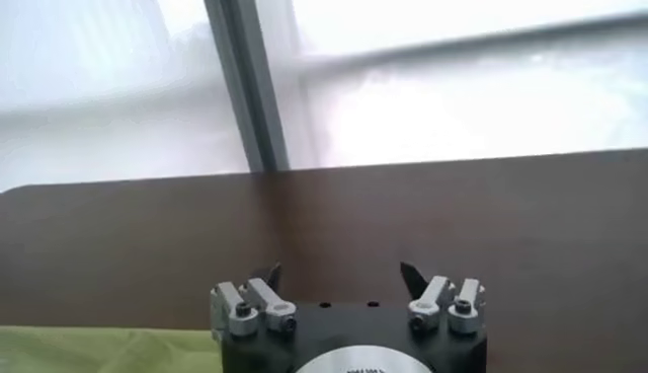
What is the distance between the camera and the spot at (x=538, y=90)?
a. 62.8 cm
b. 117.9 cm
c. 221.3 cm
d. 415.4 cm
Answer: a
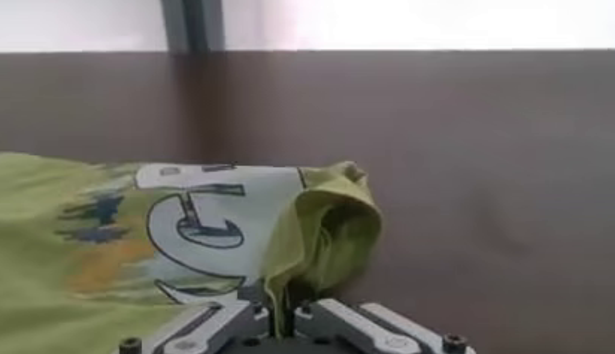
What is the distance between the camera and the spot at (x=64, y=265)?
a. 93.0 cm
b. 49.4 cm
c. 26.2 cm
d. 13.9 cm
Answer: c
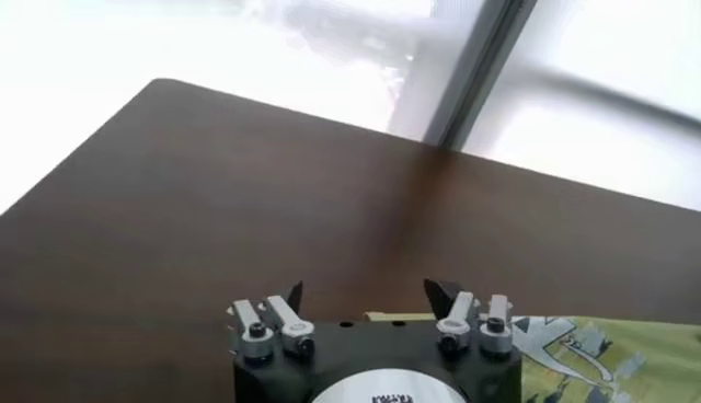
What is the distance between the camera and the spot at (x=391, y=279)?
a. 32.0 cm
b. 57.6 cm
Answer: a
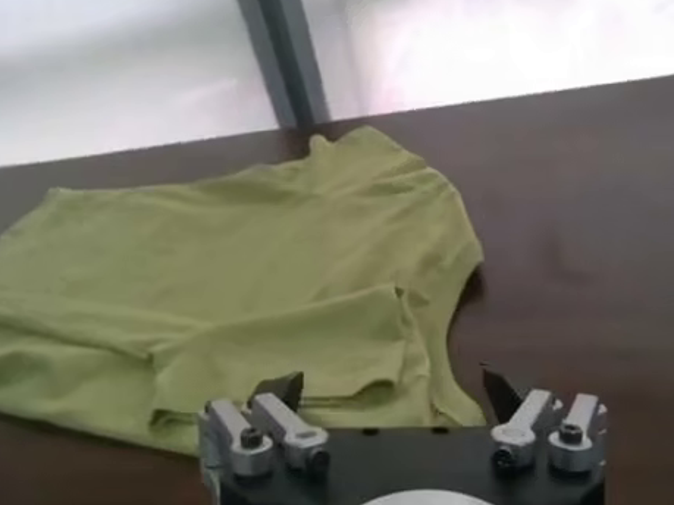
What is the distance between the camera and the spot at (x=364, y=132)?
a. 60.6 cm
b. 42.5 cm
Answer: a
